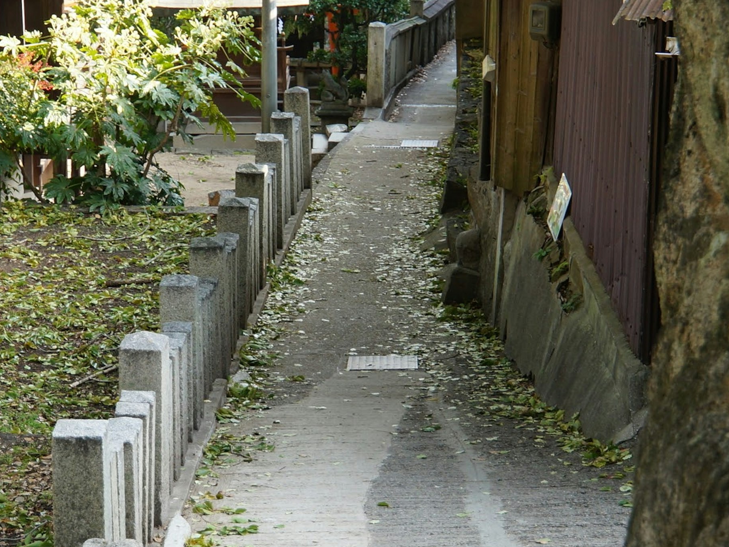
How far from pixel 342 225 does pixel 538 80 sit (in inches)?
151

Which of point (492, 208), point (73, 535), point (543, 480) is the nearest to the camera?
point (73, 535)

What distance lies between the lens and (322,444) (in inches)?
295

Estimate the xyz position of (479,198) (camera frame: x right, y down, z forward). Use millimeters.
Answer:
(1043, -685, 12309)

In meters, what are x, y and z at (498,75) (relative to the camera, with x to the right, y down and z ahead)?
(1.07, -1.58, 10.80)

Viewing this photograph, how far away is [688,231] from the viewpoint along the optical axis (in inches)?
123

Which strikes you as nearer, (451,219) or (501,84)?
(501,84)

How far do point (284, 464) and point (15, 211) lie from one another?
5.55m

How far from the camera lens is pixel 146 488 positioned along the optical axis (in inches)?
218

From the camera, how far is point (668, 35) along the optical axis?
258 inches

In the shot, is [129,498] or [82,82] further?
[82,82]

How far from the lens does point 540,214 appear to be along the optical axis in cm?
1006

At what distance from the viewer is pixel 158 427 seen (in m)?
5.74

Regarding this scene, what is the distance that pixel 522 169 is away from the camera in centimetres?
1035

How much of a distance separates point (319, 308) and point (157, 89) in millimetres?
2793

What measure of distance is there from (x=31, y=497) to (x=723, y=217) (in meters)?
3.83

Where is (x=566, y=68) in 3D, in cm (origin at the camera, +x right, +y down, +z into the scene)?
(143, -146, 962)

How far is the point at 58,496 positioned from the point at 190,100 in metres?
7.99

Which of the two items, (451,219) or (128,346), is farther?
(451,219)

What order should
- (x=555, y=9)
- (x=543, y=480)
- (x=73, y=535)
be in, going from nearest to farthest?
1. (x=73, y=535)
2. (x=543, y=480)
3. (x=555, y=9)

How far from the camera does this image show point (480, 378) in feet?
30.6

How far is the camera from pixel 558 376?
8.28 m

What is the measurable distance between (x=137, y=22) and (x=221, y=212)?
386 centimetres
